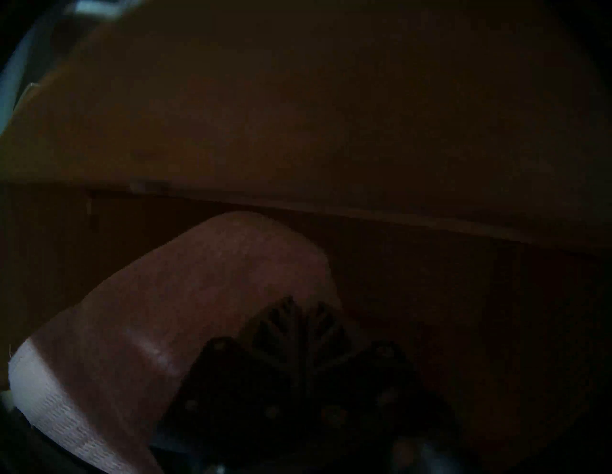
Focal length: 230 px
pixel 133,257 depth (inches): 8.4
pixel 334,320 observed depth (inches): 3.8
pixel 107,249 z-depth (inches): 7.3
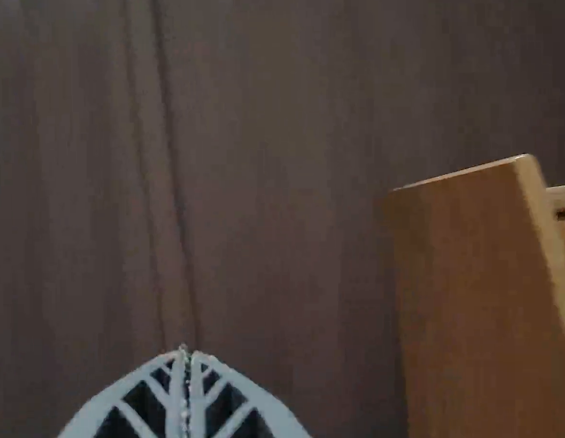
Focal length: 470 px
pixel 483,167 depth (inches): 12.1
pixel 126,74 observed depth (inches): 42.5
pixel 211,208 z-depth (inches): 42.9
